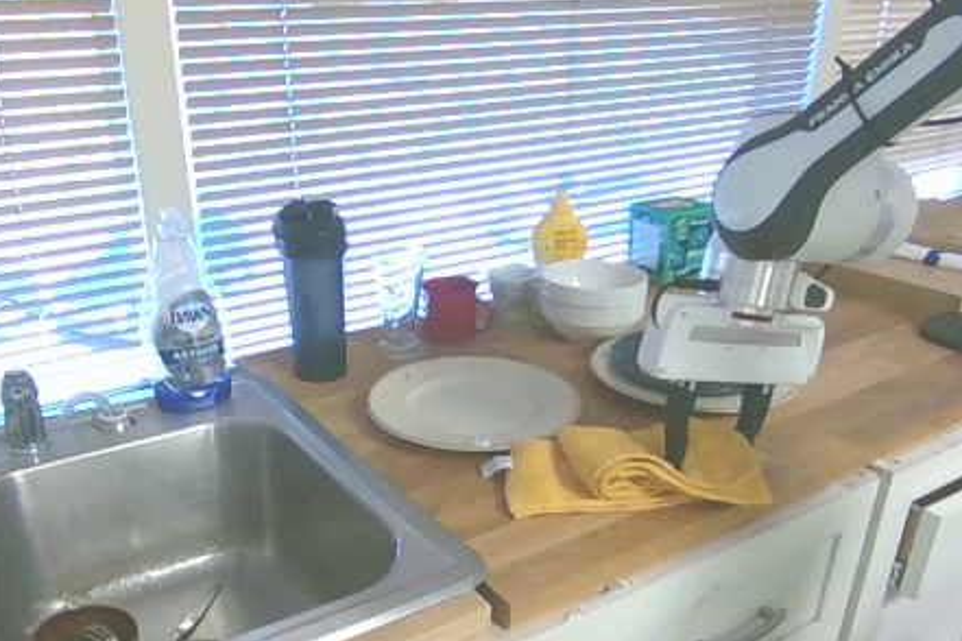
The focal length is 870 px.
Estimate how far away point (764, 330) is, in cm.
85.3
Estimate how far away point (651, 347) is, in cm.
82.8
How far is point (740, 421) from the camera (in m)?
0.904
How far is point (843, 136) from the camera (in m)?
0.634
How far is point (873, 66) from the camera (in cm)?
61.7
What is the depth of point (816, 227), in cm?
68.5
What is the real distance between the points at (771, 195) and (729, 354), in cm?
20.8
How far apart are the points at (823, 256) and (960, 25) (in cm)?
19.7
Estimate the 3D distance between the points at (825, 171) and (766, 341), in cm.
24.6
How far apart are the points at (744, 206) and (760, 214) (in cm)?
1.4
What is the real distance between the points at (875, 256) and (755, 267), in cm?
9.8
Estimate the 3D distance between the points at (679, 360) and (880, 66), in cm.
30.0
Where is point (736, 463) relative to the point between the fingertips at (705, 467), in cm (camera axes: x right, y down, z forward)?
3.7, -0.4, 1.2
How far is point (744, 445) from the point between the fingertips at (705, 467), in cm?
4.7
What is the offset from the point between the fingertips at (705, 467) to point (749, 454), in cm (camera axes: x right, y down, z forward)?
4.5, -1.4, 0.0
